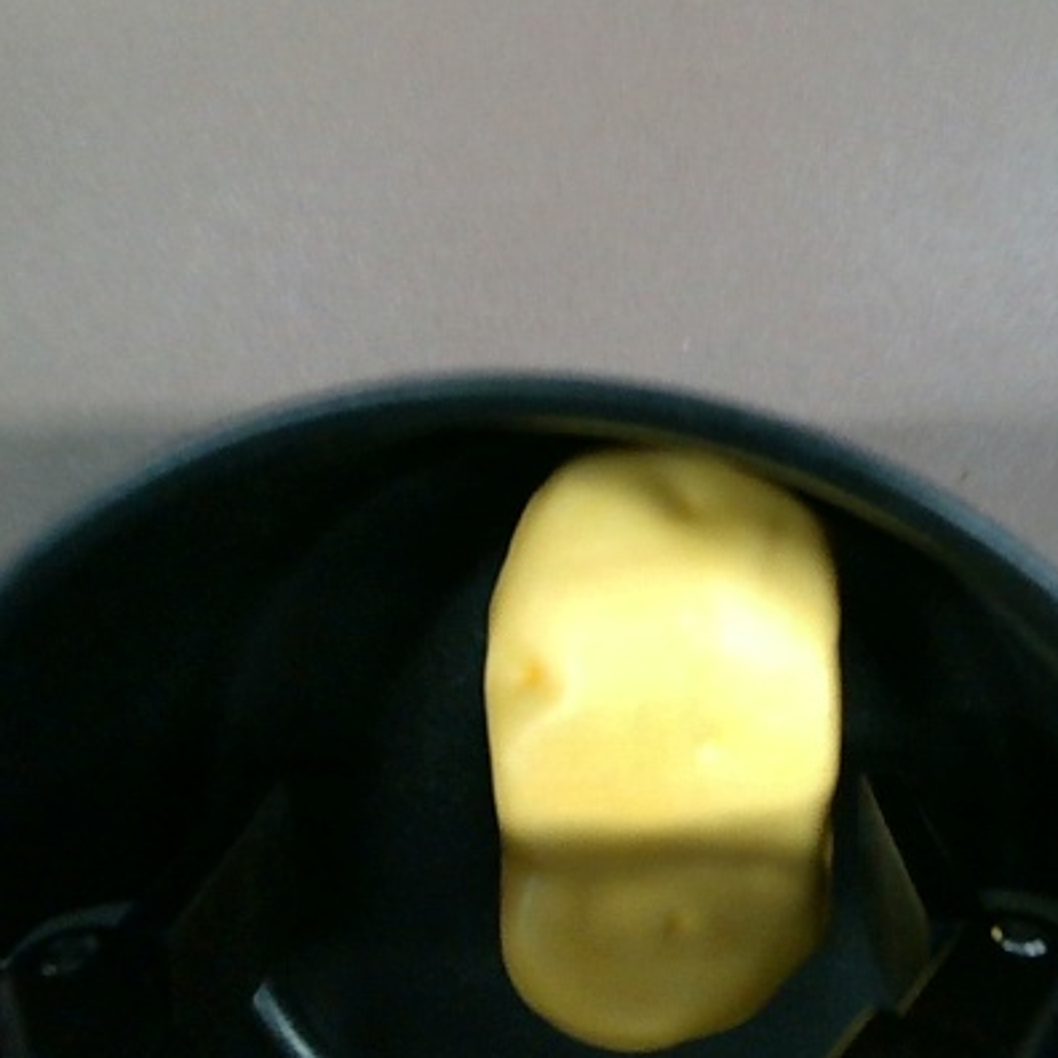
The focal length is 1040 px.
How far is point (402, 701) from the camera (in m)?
0.187
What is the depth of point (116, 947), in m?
0.109
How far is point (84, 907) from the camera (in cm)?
15.6
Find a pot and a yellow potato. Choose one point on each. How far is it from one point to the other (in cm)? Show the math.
Pot: pixel (105, 663), depth ≈ 15.2 cm
Yellow potato: pixel (661, 703), depth ≈ 14.2 cm
Gap in the image plane ≈ 8.2 cm
Depth gap = 15.2 - 14.2 = 1.0 cm
Distance = √(gap in the image plane² + depth gap²) = √(8.2² + 1.0²) = 8.3 cm
